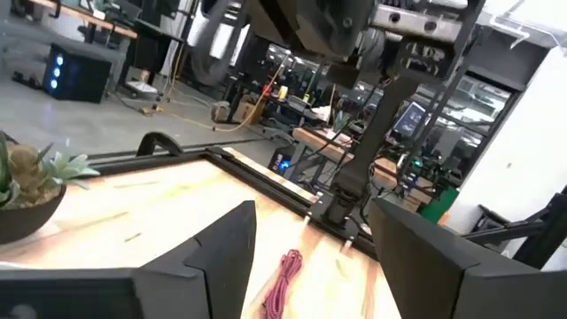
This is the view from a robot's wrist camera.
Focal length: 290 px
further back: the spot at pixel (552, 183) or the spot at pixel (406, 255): spot at pixel (552, 183)
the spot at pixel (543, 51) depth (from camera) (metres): 3.78
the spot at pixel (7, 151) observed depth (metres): 0.27
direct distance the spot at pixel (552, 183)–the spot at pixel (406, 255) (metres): 4.95
